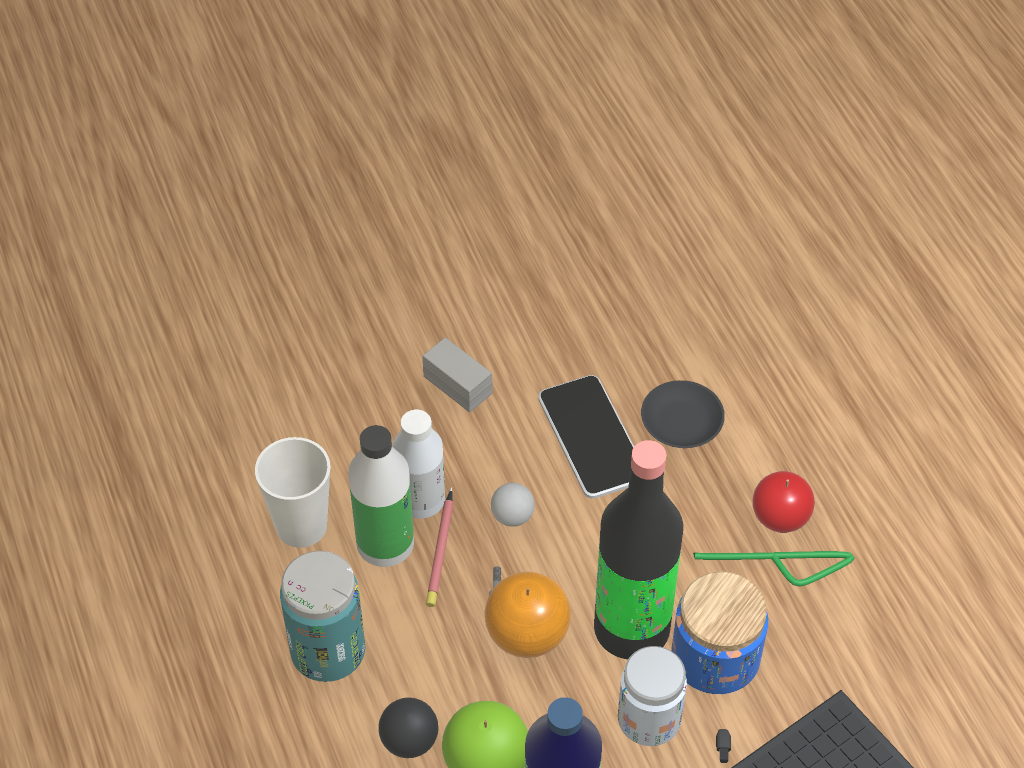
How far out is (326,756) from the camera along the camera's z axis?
1.903 meters

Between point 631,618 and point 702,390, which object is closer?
point 631,618

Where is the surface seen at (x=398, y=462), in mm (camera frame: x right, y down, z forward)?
(-109, 75, 1923)

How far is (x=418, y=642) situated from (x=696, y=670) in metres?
0.277

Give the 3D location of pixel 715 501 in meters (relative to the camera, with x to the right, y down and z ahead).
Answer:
(0.211, 0.122, 2.075)

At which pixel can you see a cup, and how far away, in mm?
(295, 478), 2035 mm

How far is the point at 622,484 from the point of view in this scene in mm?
2078

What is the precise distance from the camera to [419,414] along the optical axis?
77.67 inches

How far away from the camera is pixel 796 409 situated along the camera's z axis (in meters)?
2.145

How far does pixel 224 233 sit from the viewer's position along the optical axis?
229.2cm

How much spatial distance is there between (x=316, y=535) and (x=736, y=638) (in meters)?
0.447

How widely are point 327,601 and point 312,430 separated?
1.051 ft

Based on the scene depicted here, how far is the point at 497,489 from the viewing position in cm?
204.2

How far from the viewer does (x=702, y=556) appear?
6.654ft

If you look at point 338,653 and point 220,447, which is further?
point 220,447

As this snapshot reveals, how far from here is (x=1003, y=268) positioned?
2.262 meters

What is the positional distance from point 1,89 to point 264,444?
63.4 cm
